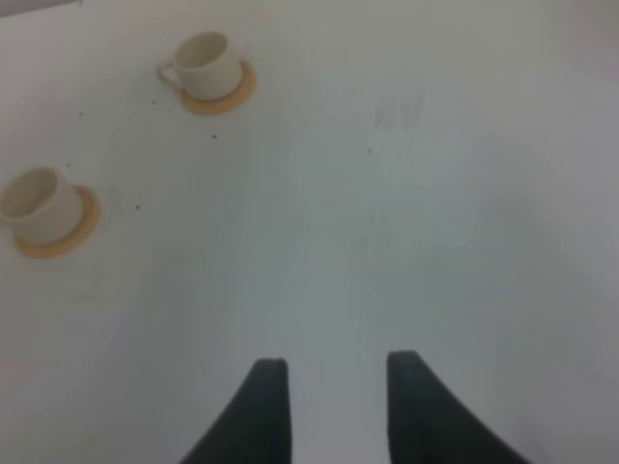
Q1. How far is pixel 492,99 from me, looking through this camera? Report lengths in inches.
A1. 17.0 inches

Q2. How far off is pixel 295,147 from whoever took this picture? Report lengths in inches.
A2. 17.9 inches

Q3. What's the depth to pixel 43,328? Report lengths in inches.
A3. 16.2 inches

